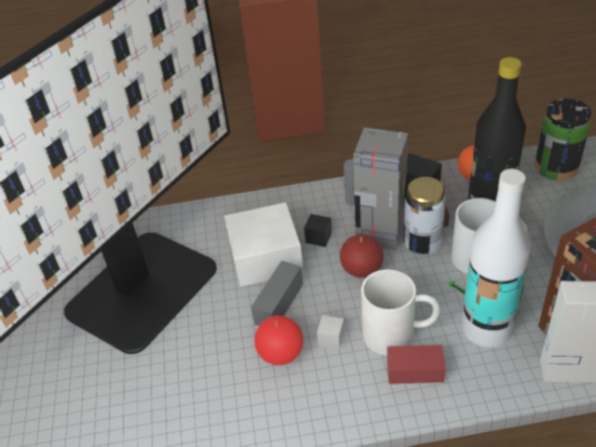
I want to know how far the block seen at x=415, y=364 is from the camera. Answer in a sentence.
The camera sees the block seen at x=415, y=364 at a depth of 1.043m.
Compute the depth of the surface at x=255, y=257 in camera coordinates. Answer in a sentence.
The surface at x=255, y=257 is at a depth of 1.176m.
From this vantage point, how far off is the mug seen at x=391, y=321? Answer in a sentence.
Along the camera's viewing axis, the mug seen at x=391, y=321 is 1.042m out.
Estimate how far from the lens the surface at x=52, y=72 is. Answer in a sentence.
The distance between the lens and the surface at x=52, y=72 is 0.901m.
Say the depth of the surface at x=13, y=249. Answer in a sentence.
From the look of it, the surface at x=13, y=249 is 0.947m from the camera.
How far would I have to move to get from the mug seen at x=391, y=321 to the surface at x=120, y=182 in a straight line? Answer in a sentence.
The distance of the mug seen at x=391, y=321 from the surface at x=120, y=182 is about 0.439m.
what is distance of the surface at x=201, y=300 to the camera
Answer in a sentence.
The estimated depth of the surface at x=201, y=300 from the camera is 1.200m.
